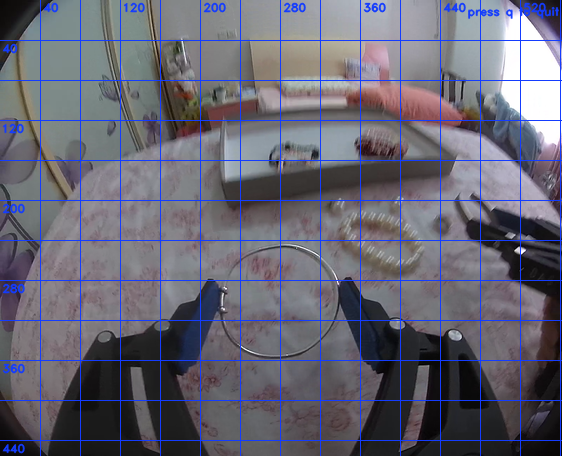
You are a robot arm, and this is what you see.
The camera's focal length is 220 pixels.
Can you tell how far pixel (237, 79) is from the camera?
Looks like 169.3 cm.
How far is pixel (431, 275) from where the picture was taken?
That's 14.9 cm.
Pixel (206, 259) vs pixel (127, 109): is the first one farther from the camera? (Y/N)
N
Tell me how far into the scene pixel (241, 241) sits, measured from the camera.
The camera is 18.7 cm from pixel (241, 241).
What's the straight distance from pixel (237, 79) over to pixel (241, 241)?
Looks like 213.3 cm.
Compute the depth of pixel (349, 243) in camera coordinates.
I'd estimate 17.9 cm.
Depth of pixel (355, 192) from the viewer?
I'd say 22.5 cm.
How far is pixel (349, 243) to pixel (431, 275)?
approx 8.2 cm
